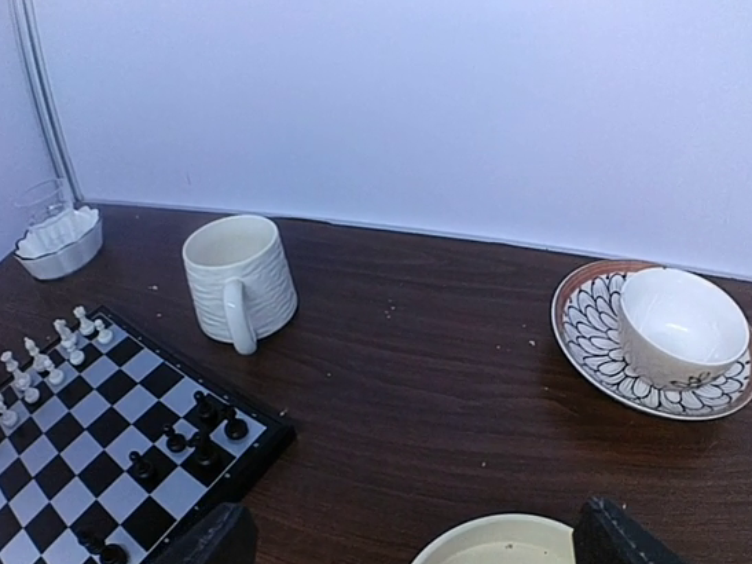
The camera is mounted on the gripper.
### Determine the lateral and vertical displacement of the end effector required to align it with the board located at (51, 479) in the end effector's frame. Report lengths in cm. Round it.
Aligning the claw with the board located at (51, 479) in the tool frame takes 27 centimeters left and 16 centimeters down.

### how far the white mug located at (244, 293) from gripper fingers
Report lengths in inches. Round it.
roughly 12 inches

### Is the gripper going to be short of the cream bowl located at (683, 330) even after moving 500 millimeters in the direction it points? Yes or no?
no

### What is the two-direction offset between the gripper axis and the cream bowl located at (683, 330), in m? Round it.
The gripper should go 0.24 meters right and 0.10 meters down.

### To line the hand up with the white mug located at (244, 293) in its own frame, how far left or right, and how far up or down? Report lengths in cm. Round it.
The sideways and vertical offset from the gripper's axis to the white mug located at (244, 293) is 14 centimeters left and 7 centimeters down.

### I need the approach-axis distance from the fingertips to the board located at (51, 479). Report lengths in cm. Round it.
It's 12 centimeters.

